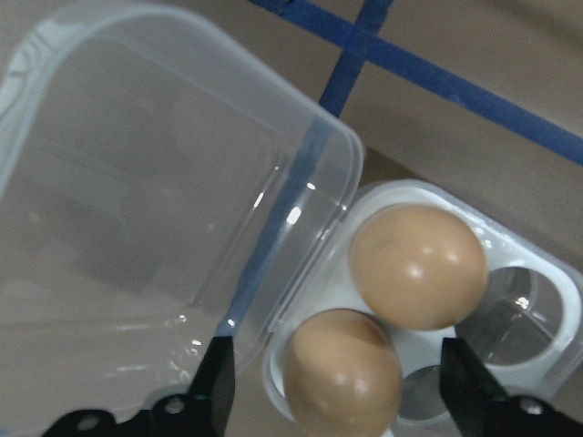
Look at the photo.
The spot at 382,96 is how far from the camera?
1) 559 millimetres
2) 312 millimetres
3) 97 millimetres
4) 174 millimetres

4

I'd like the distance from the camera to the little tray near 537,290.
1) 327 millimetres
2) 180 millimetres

2

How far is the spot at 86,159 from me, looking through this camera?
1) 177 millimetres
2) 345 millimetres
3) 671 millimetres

1

